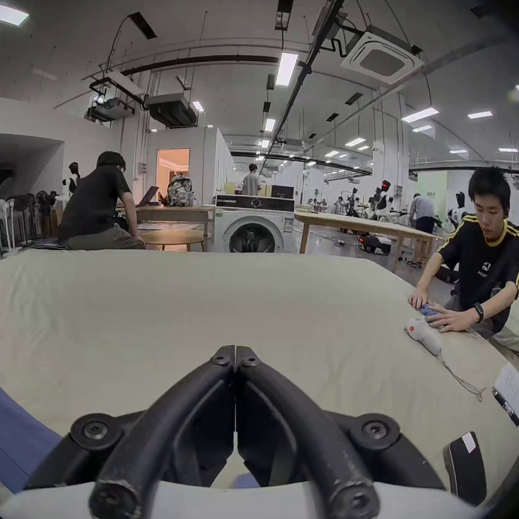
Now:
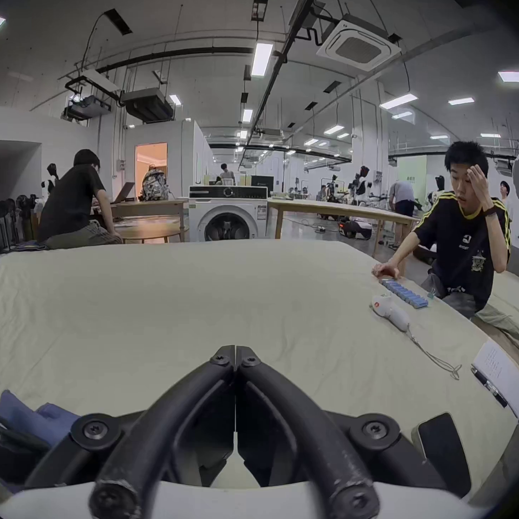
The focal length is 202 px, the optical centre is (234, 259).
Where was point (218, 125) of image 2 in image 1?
[239, 134]
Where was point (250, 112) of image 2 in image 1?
[272, 121]
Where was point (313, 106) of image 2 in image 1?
[334, 117]
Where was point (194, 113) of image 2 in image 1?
[216, 121]
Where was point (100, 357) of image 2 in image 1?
[136, 379]
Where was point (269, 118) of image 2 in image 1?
[290, 128]
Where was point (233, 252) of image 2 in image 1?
[265, 266]
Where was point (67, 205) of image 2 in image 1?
[91, 205]
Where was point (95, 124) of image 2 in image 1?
[118, 126]
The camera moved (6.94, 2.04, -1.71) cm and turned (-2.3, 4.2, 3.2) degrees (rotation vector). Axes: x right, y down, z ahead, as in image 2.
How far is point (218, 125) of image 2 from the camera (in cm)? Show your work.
Match in image 1: (239, 134)
Lens distortion: too large to triangulate
Depth ≈ 716.7 cm
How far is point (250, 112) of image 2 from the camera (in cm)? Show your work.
Match in image 1: (272, 121)
Lens distortion: too large to triangulate
Depth ≈ 562.7 cm
